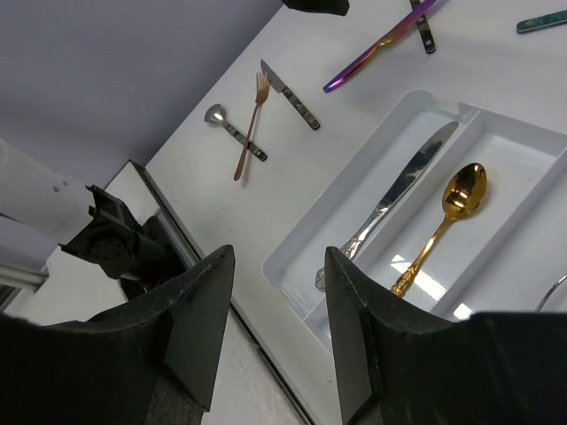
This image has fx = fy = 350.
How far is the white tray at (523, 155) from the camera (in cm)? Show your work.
True span ≈ 20.8 cm
Opposite edges: (350, 161), (526, 307)
Apparent span = √((526 - 350)² + (307 - 161)²) = 229 px
Depth = focal length × true span / apparent span = 350 × 20.8 / 229 = 31.8 cm
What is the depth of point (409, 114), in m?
0.391
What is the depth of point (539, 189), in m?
0.286
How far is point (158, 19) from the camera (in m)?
0.607
